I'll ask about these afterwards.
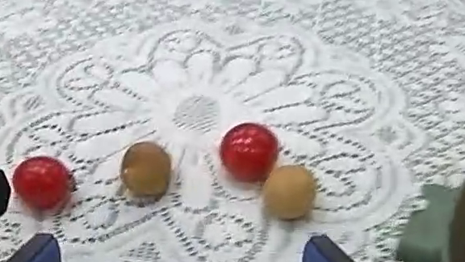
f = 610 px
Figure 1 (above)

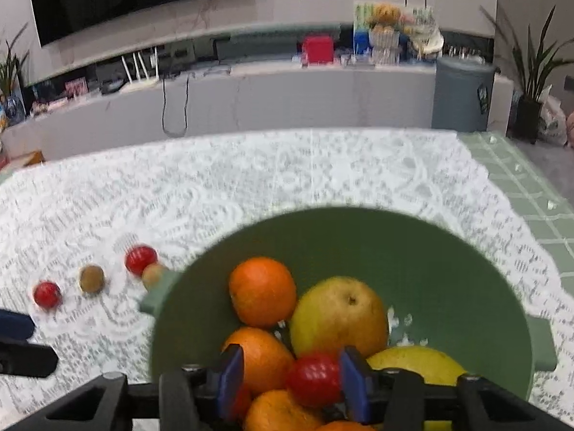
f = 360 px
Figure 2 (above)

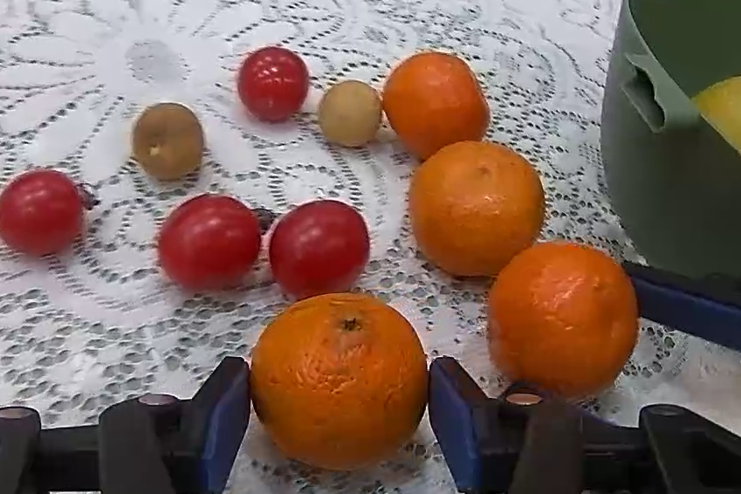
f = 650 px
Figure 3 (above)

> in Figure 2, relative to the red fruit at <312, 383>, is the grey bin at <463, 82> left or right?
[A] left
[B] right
B
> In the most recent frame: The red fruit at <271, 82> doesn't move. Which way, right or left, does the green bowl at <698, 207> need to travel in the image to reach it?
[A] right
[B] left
B
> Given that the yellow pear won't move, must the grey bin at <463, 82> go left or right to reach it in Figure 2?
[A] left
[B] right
A
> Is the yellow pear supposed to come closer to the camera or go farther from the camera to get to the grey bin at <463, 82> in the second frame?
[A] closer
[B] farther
B
